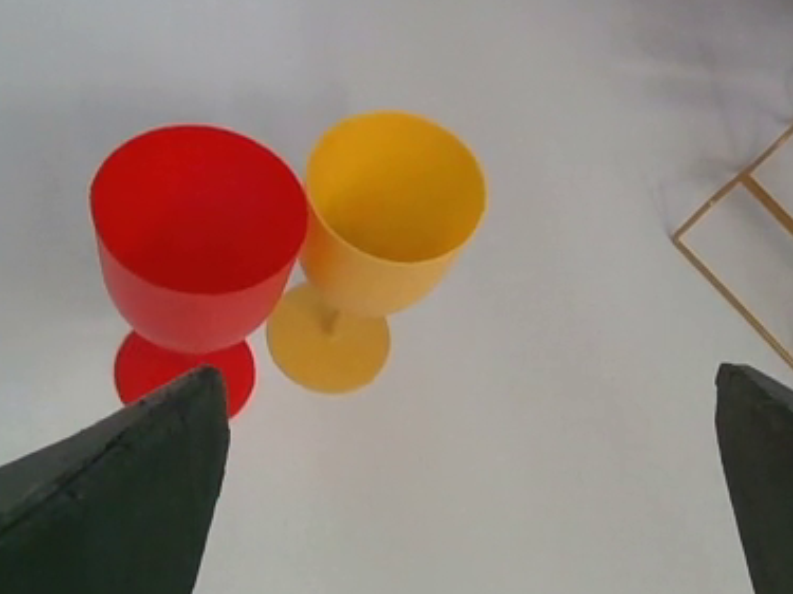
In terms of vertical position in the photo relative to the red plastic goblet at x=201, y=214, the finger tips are further down.
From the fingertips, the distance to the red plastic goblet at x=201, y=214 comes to 263 millimetres.
